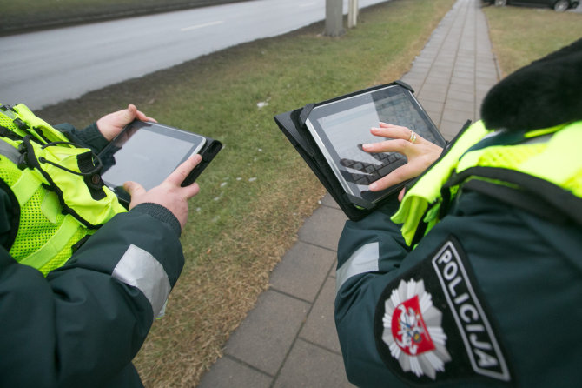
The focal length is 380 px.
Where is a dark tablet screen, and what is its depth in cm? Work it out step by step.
Location: (354, 131)
Edges: (327, 159), (417, 102)
Size in the image = √((417 − 327)² + (159 − 102)²) = 107 px
True size ≈ 17.3 cm
Depth = focal length × true size ÷ size in the image = 380 × 17.3 ÷ 107 = 61.4 cm
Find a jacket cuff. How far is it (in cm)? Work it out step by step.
Location: (160, 215)
Edges: (140, 204), (181, 227)
Size in the image = √((181 − 140)² + (227 − 204)²) = 47 px
True size ≈ 7.3 cm
Depth = focal length × true size ÷ size in the image = 380 × 7.3 ÷ 47 = 59.0 cm
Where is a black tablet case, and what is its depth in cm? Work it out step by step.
Location: (317, 157)
Edges: (301, 109), (364, 215)
Size in the image = √((364 − 301)² + (215 − 109)²) = 123 px
True size ≈ 18.8 cm
Depth = focal length × true size ÷ size in the image = 380 × 18.8 ÷ 123 = 58.1 cm
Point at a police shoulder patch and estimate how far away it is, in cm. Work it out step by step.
Location: (439, 323)
Edges: (413, 267), (465, 378)
Size in the image = √((465 − 413)² + (378 − 267)²) = 123 px
True size ≈ 12.0 cm
Depth = focal length × true size ÷ size in the image = 380 × 12.0 ÷ 123 = 37.1 cm
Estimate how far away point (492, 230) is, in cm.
34.1
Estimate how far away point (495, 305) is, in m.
0.34
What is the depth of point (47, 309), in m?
0.42
